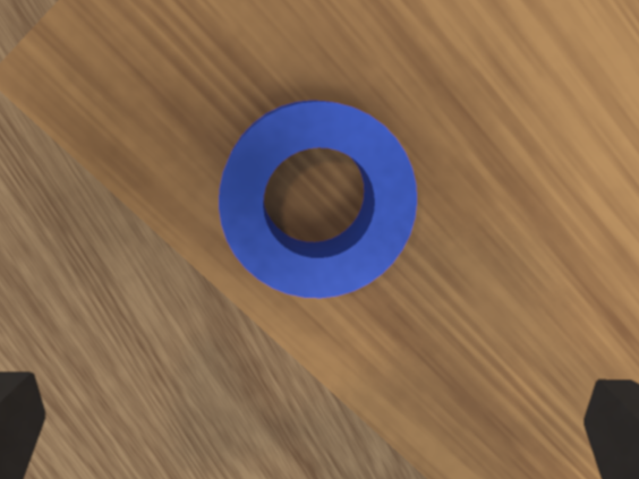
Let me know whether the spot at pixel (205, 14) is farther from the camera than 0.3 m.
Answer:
no
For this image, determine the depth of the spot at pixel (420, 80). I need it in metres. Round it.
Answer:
Close to 0.18 m.
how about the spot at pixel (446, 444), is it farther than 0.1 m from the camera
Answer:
yes
